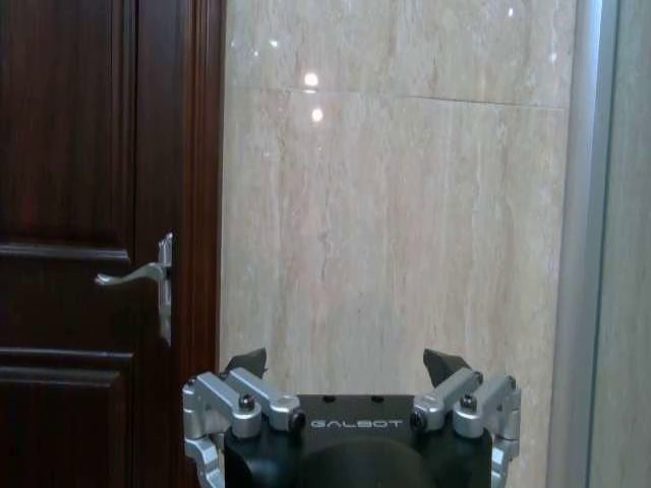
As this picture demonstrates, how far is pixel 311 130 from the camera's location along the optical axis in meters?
0.47

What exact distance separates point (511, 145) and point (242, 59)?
401mm

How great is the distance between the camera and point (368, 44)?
47.1 centimetres

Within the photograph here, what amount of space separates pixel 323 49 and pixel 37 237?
554 millimetres

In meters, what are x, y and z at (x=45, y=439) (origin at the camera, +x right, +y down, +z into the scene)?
(-0.514, 0.257, 0.593)

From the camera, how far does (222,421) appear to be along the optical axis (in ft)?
0.47

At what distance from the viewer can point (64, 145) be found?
22.37 inches

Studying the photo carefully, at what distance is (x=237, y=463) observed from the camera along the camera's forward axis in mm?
119

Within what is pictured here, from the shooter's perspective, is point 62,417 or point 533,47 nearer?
point 533,47

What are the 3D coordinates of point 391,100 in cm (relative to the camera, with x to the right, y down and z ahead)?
(9.0, -16.3, 47.5)

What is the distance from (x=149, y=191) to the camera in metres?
0.57

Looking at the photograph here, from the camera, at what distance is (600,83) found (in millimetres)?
445

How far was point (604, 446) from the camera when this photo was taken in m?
0.46

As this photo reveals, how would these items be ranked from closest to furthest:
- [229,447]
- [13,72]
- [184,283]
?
[229,447], [184,283], [13,72]

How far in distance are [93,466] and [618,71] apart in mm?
958

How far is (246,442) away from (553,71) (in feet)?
1.84

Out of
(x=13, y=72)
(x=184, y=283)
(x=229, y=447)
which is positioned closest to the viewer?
(x=229, y=447)

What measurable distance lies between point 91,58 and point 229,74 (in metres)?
0.29

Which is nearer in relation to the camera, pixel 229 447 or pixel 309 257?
pixel 229 447

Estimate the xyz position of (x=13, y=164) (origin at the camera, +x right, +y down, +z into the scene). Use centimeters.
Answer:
(-54.8, -11.3, 56.9)

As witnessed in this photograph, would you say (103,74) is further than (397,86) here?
Yes

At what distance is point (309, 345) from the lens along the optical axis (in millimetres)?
489

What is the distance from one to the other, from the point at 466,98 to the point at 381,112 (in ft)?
0.41
